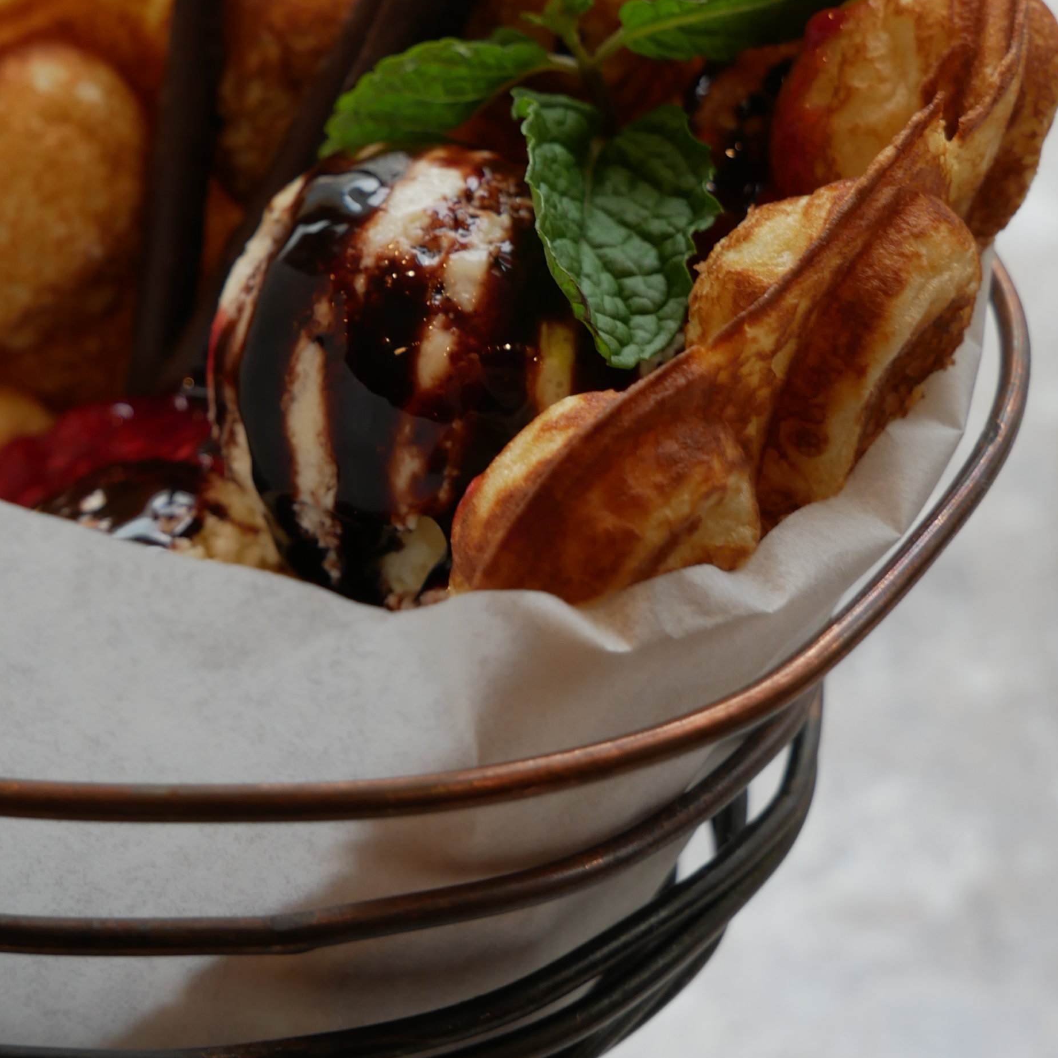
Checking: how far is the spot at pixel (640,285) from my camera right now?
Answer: The spot at pixel (640,285) sits about 33.4 cm away.
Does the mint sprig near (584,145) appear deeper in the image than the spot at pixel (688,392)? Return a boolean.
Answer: true
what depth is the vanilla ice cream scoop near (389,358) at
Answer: 32.9 cm from the camera.
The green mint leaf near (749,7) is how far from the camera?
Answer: Maybe 34.7 cm.
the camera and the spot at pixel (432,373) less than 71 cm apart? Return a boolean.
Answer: true
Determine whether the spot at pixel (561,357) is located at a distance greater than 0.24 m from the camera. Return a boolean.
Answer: true
